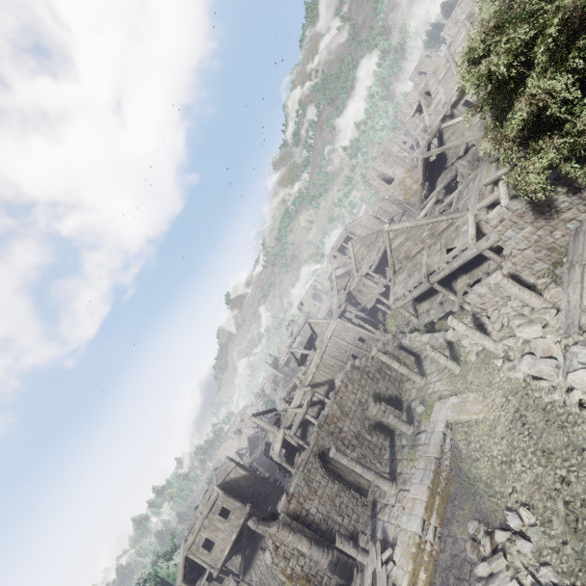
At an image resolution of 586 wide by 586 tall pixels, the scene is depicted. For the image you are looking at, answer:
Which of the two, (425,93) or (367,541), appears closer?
(367,541)

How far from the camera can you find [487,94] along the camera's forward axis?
9594 mm

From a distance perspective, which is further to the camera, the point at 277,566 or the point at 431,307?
the point at 431,307

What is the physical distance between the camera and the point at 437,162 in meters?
30.3

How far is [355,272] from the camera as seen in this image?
41073 millimetres

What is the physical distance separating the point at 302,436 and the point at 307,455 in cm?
1279

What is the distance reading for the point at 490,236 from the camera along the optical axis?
632 inches

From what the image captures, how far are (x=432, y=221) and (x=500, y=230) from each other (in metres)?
6.47

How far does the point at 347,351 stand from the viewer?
35995mm

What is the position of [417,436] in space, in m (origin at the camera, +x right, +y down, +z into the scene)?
(7.41, 8.44, 18.33)

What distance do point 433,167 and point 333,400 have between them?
24.7 m

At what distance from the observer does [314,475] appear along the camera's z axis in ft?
62.7

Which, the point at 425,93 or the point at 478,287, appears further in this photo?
the point at 425,93

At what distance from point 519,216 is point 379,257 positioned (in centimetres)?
2707

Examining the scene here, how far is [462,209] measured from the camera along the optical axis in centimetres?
1982

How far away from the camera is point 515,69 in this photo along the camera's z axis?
9372mm

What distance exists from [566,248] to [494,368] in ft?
20.0

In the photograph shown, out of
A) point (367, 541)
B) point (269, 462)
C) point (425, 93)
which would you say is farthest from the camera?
point (269, 462)

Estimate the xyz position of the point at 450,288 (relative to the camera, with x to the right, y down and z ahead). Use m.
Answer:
(11.45, -0.33, 22.23)

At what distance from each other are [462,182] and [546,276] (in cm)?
1138

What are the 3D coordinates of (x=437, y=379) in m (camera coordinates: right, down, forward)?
(9.29, 5.52, 19.83)

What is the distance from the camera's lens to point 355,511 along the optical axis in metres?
18.8

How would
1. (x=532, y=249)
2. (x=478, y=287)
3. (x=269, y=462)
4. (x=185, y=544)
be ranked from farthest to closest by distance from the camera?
(x=269, y=462) > (x=185, y=544) > (x=478, y=287) > (x=532, y=249)
